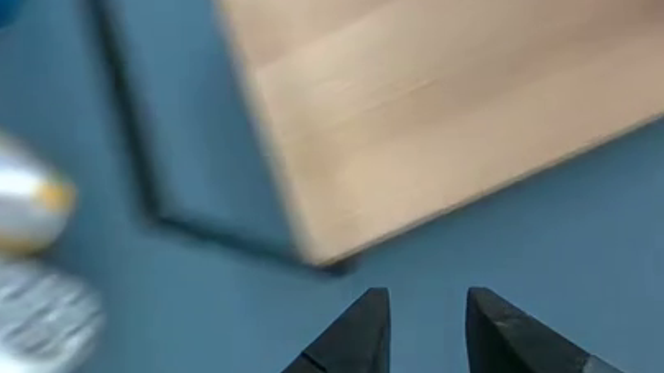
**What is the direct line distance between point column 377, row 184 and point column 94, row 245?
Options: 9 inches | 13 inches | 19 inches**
9 inches

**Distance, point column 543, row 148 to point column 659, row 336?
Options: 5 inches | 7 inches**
5 inches

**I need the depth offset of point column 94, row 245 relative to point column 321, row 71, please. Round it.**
3 inches

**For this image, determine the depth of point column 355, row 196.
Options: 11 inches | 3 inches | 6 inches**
11 inches

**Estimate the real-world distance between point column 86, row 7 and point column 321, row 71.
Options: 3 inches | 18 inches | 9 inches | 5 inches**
9 inches

